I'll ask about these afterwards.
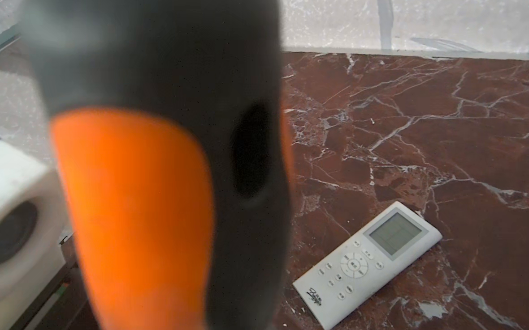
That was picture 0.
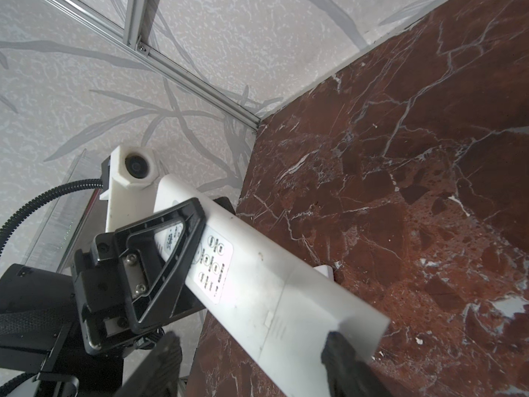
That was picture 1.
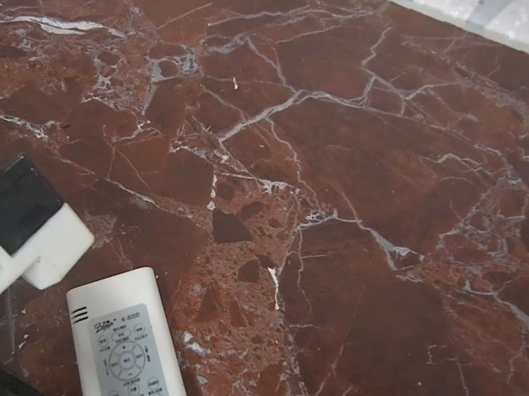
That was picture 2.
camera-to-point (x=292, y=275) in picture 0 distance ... 39.6 centimetres.
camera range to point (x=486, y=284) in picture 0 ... 34.2 centimetres.
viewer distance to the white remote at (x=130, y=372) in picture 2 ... 20.1 centimetres.
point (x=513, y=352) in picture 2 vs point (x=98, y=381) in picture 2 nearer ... Point (x=98, y=381) in picture 2.
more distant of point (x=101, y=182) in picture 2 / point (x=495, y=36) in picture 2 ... Point (x=495, y=36) in picture 2.
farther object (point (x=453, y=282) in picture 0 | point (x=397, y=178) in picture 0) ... Point (x=397, y=178) in picture 0.
